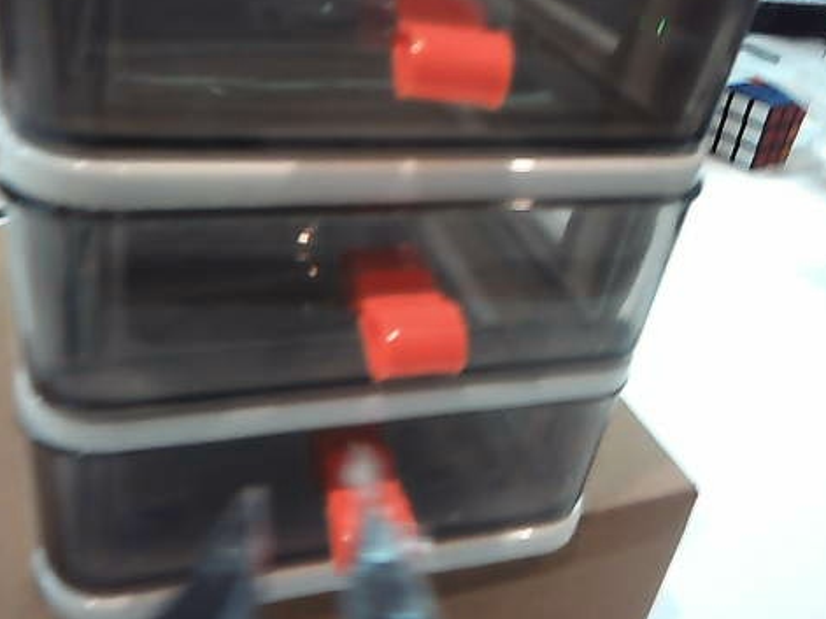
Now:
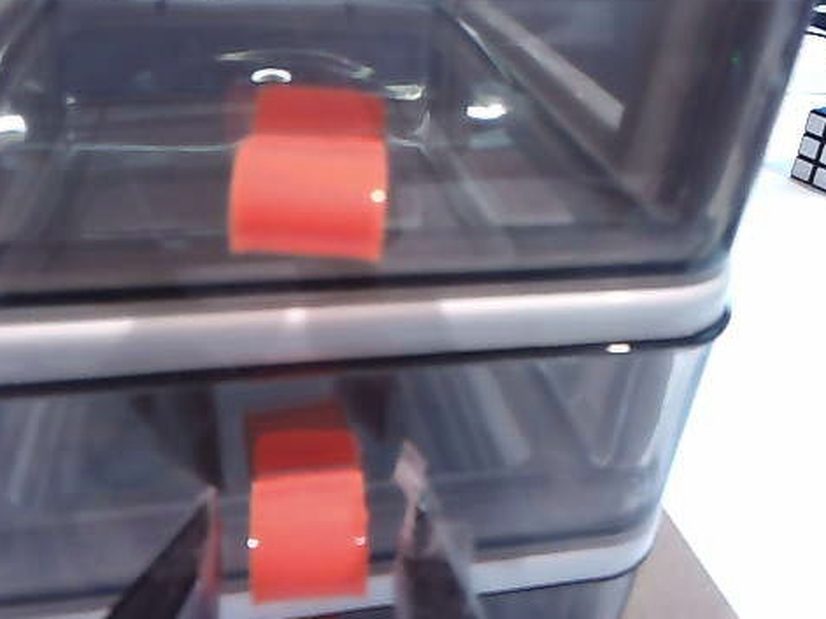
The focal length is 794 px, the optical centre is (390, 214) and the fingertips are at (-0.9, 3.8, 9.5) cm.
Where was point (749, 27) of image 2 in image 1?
out of view
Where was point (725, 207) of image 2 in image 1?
[700, 106]
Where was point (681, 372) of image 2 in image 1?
[663, 226]
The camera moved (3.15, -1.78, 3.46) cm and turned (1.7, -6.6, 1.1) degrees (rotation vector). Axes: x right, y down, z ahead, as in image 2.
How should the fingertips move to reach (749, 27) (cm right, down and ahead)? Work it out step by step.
In image 1: out of view, so can't triangulate
Estimated depth ≈ 10.4 cm
Right of the camera = (x − centre x) × depth ÷ focal length = (749 − 390) × 10.4 ÷ 794 = 4.7 cm
Down from the camera = (y − centre y) × depth ÷ focal length = (27 − 214) × 10.4 ÷ 794 = -2.4 cm
From the fingertips = (right, down, depth) − fingertips = (4.7, -2.4, 10.4) − (-0.9, 3.8, 9.5) = (5.6, -6.2, 0.9) cm
Between the fingers? no
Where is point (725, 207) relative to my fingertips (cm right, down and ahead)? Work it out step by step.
In image 1: (700, 106)
Lens distortion: small
Without the rotation = (700, 106) rotated by (-1.7, 6.6, -1.1) degrees = (807, 118)
Shift in y = 118 − 207 = -89 px
Pixels from centre = 118 − 214 = -96 px
Depth = (focal length × move down − pixels from centre × move ahead) ÷ shift = (794 × (-1.78) − (-96) × 3.46) ÷ (-89) = (-1413.32 − (-332.16)) ÷ (-89) = -1081.16 ÷ (-89) = 12.1 cm
Right of the camera = (x − centre x) × depth ÷ focal length = (725 − 390) × 12.1 ÷ 794 = 5.1 cm
Down from the camera = (y − centre y) × depth ÷ focal length = (207 − 214) × 12.1 ÷ 794 = -0.1 cm
From the fingertips = (right, down, depth) − fingertips = (5.1, -0.1, 12.1) − (-0.9, 3.8, 9.5) = (6.0, -3.9, 2.6) cm
Between the fingers? no
